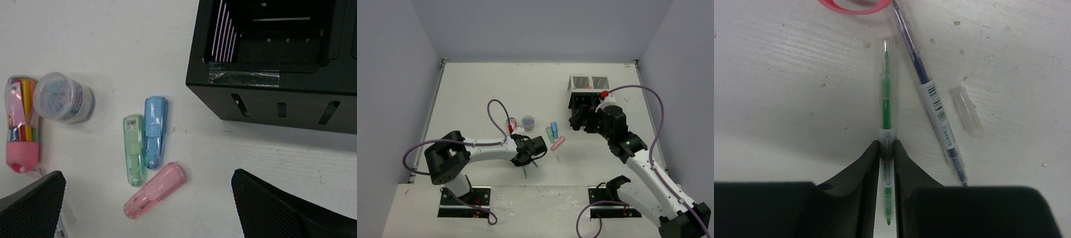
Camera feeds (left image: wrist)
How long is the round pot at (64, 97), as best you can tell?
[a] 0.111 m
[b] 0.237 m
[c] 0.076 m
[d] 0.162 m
c

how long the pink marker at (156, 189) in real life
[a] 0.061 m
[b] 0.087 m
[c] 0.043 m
b

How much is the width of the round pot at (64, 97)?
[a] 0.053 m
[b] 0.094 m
a

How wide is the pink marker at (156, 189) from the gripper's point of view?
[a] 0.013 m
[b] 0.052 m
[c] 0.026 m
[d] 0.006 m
c

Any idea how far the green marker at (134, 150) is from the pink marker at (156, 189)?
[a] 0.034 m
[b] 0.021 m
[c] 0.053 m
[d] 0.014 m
c

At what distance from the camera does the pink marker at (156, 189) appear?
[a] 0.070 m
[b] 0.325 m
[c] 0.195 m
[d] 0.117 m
b

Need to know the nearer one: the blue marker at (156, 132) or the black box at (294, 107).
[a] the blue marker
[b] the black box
b

